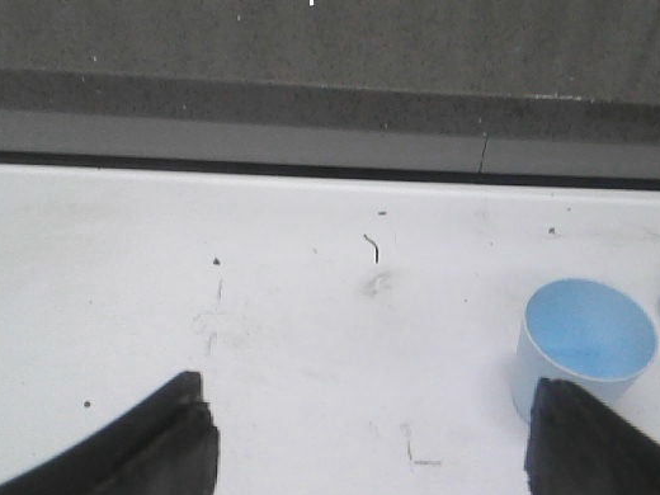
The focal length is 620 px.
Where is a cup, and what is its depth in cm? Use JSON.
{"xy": [587, 335], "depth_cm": 41.0}
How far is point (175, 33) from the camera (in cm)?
54.7
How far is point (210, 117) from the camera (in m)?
0.528
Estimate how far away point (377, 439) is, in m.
0.393
